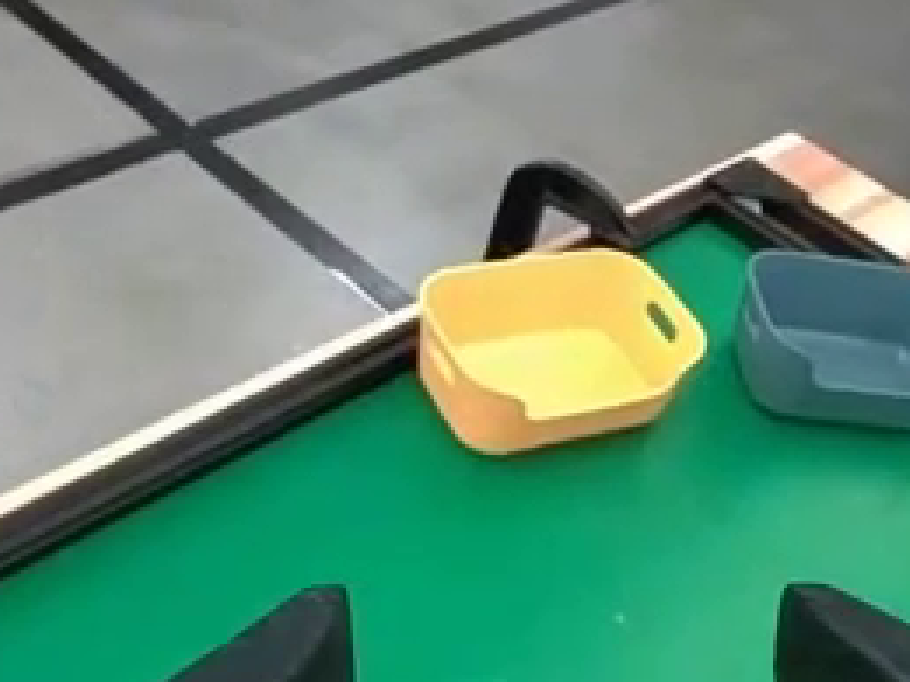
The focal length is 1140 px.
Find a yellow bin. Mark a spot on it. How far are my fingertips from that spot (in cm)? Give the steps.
Where the fingertips would meet: pixel (567, 643), depth ≈ 11.0 cm
Yellow bin: pixel (565, 344), depth ≈ 71.2 cm
Ahead = object depth − fingertip depth = 71.2 − 11.0 = 60.2 cm
Right of the fingertips ≈ 5.4 cm
Down from the fingertips ≈ -8.2 cm
Total distance = √(ahead² + right² + down²) = √(60.2² + 5.4² + (-8.2)²) = 61.0 cm
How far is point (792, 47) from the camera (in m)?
3.44
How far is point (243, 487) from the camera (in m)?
0.60
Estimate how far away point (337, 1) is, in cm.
309.6
